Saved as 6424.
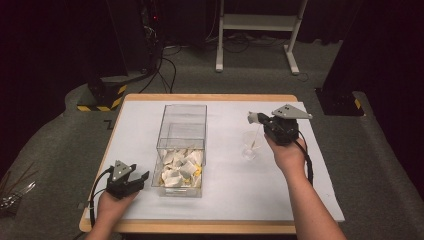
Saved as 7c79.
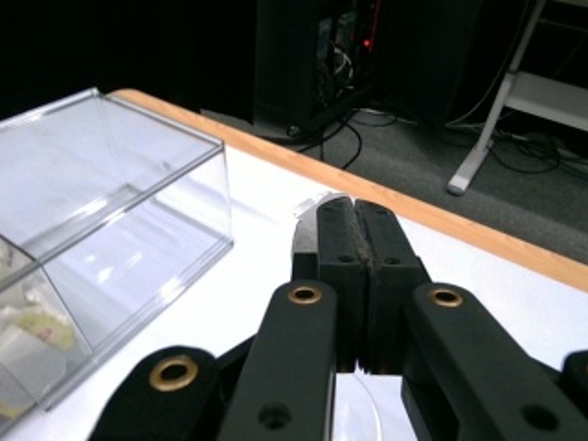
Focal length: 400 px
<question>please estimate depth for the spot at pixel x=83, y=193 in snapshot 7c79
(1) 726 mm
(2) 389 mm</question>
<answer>2</answer>
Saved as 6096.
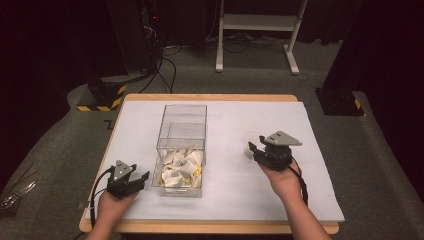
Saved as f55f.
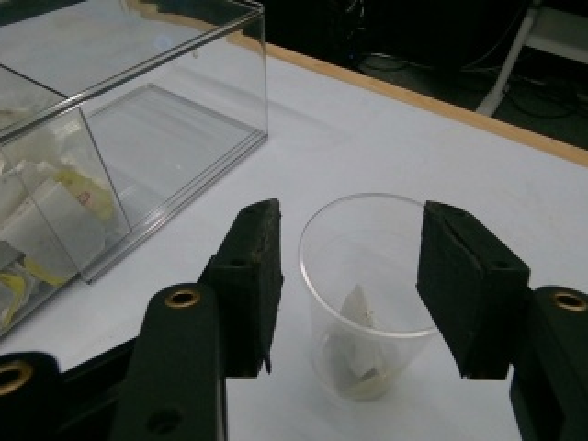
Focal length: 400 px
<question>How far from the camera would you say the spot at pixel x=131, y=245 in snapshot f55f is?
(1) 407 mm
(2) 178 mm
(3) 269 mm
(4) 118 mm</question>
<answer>3</answer>
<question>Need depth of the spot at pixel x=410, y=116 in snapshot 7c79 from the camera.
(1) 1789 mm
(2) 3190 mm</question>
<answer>1</answer>
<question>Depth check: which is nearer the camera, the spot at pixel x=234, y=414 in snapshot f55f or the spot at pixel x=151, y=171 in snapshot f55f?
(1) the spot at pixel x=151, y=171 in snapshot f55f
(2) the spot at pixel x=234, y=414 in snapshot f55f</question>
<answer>2</answer>
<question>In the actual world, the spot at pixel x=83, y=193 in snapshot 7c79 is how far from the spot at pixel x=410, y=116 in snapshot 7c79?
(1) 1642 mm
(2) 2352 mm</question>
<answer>1</answer>
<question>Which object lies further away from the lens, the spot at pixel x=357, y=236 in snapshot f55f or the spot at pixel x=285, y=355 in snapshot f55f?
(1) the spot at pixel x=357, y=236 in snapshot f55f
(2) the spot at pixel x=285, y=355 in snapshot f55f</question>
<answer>2</answer>
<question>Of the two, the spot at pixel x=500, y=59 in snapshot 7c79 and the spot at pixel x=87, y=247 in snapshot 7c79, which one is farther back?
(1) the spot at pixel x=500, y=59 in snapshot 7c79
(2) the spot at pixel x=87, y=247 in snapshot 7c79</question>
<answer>1</answer>
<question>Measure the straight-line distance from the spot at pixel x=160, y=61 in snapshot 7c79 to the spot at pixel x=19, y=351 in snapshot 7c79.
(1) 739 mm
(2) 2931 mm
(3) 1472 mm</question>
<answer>3</answer>
